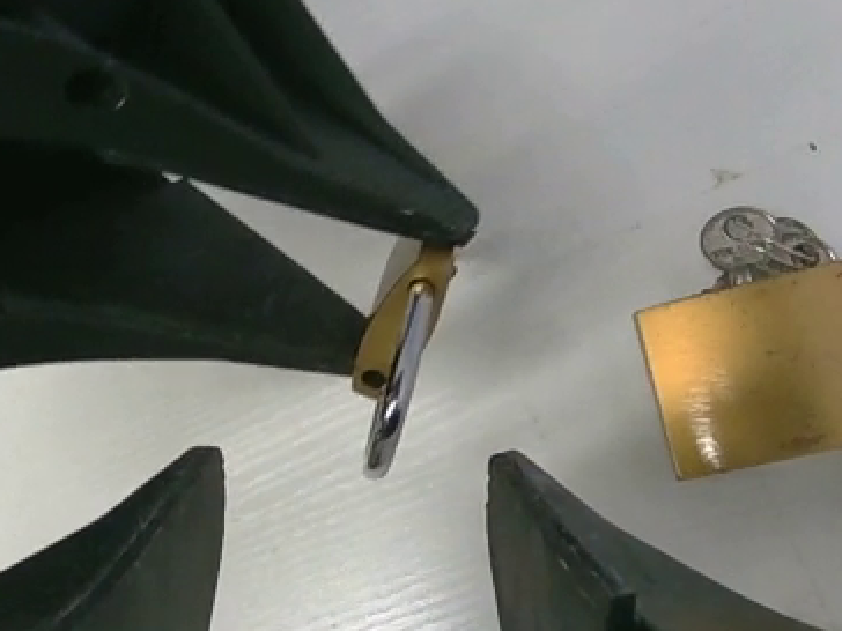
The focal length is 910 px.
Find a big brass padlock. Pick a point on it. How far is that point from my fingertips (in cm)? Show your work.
Where the fingertips would meet: pixel (353, 472), depth ≈ 14.9 cm
Big brass padlock: pixel (769, 370), depth ≈ 22.1 cm
Ahead = object depth - fingertip depth = 22.1 - 14.9 = 7.2 cm
Right of the fingertips ≈ 10.2 cm
Down from the fingertips ≈ -1.6 cm
Straight-line distance = √(ahead² + right² + down²) = √(7.2² + 10.2² + (-1.6)²) = 12.6 cm
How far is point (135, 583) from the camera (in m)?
0.092
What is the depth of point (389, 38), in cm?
29.1
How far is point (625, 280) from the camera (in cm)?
25.3
